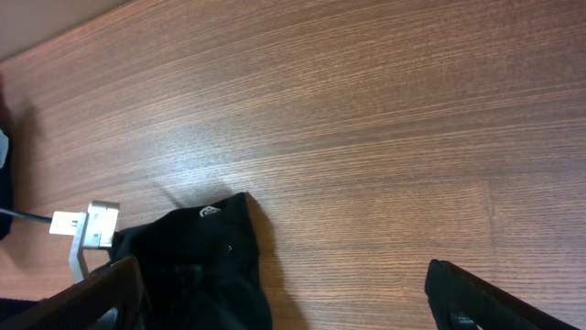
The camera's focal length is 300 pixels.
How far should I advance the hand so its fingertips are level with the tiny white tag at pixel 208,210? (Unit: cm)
Roughly 19.3 cm.
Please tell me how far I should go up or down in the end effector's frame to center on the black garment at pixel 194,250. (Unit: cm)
In the gripper's frame, the vertical correction needed to align with the black garment at pixel 194,250 is 13.8 cm down.
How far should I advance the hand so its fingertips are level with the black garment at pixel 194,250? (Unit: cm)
Roughly 17.0 cm.
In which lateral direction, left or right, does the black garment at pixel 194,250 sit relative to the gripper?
Left, judging by the image.
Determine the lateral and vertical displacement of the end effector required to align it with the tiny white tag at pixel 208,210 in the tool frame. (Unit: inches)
Move the gripper 3.5 in left and 4.1 in down.
